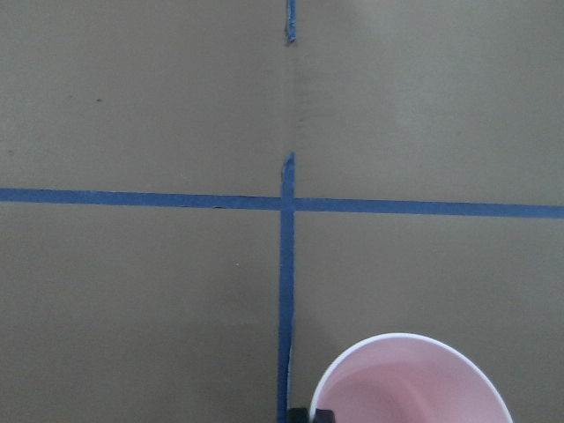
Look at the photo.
(1) How far off is the spot at (438, 322) from whoever took this picture?
Solution: 28.5 cm.
(2) Report the depth value at the spot at (84, 86).
Solution: 33.0 cm.
(3) Which is closer to where the photo was taken from, the spot at (276, 198) or the spot at (170, 407)?
Solution: The spot at (170, 407).
(4) Of the spot at (89, 199) and the spot at (554, 25), which lies nearer to the camera?
Solution: The spot at (89, 199).
(5) How far away does the spot at (470, 266) sit from the point where this was shot?
Solution: 30.1 cm.
